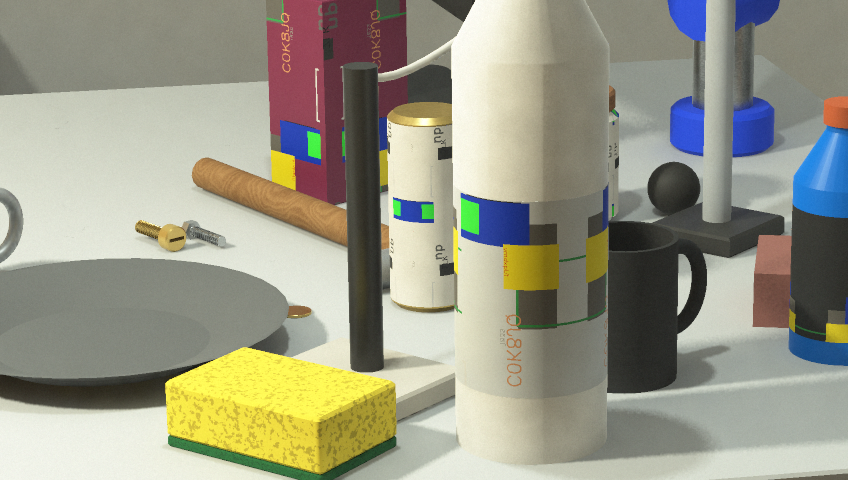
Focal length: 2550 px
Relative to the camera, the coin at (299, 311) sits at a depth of 5.6 feet.
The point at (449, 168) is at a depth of 5.5 feet.
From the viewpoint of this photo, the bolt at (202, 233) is 6.1 feet away.
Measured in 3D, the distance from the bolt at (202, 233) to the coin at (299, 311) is 0.6 feet.
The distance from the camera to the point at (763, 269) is 5.5 feet.
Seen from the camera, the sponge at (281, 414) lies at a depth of 4.7 feet.
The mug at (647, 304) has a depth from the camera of 5.1 feet.
